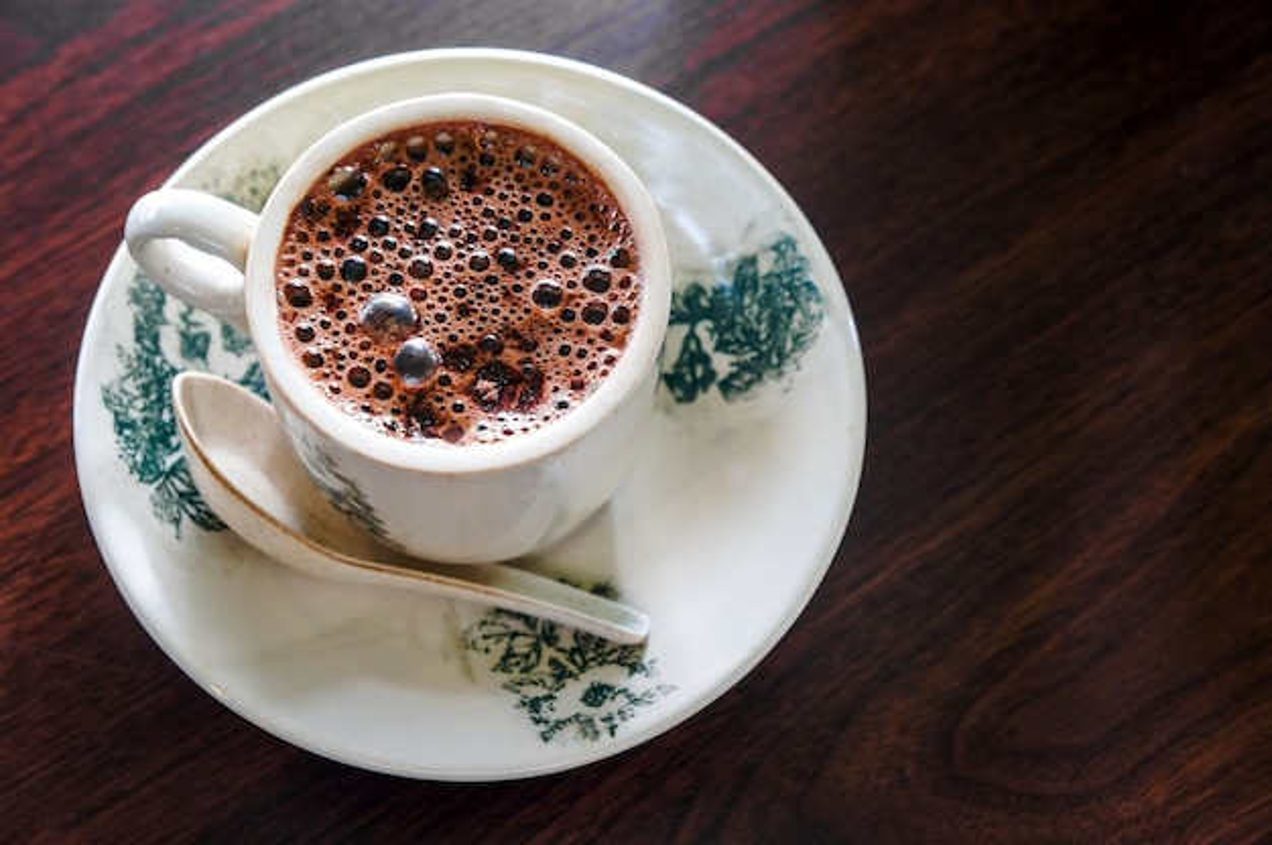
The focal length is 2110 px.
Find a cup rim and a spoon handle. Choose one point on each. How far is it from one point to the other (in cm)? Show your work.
Cup rim: at (460, 453), depth ≈ 36.6 cm
Spoon handle: at (525, 596), depth ≈ 39.8 cm
Offset across the image ≈ 2.9 cm
Depth offset = 39.8 − 36.6 = 3.2 cm
Distance = √(offset across the image² + depth offset²) = √(2.9² + 3.2²) = 4.3 cm
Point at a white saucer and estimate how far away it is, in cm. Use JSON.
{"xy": [655, 537], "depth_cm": 41.5}
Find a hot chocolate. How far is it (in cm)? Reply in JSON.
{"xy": [460, 281], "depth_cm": 38.8}
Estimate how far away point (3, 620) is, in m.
0.429
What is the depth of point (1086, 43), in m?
0.490
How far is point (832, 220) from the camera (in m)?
0.470
